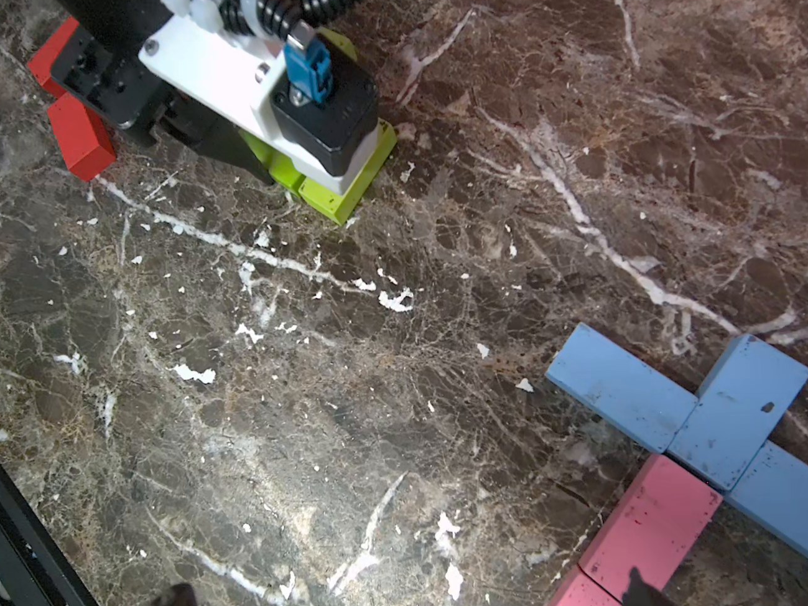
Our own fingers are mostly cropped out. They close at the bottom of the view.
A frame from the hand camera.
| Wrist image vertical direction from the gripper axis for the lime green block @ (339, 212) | Up. |
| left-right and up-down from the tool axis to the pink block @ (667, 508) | Right 0.113 m, down 0.046 m. |
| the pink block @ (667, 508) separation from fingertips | 0.144 m. |
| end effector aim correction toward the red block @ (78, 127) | Left 0.243 m, up 0.096 m. |
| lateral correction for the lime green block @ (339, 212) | Left 0.041 m. |
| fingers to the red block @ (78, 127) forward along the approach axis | 0.282 m. |
